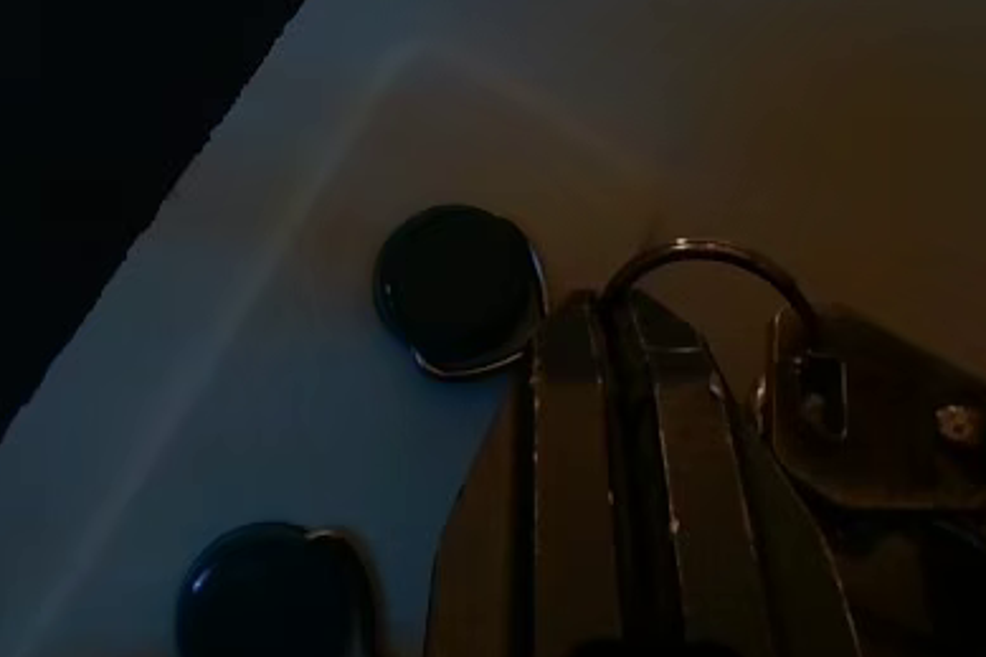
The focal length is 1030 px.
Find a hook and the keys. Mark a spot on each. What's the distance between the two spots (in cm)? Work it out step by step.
Hook: at (460, 282), depth ~ 12.0 cm
Keys: at (931, 455), depth ~ 10.7 cm
Offset across the image ~ 5.3 cm
Depth offset = 12.0 - 10.7 = 1.3 cm
Distance = sqrt(offset across the image**2 + depth offset**2) = sqrt(5.3**2 + 1.3**2) = 5.5 cm
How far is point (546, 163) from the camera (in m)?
0.135
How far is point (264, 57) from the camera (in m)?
0.134
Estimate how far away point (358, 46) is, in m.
0.136
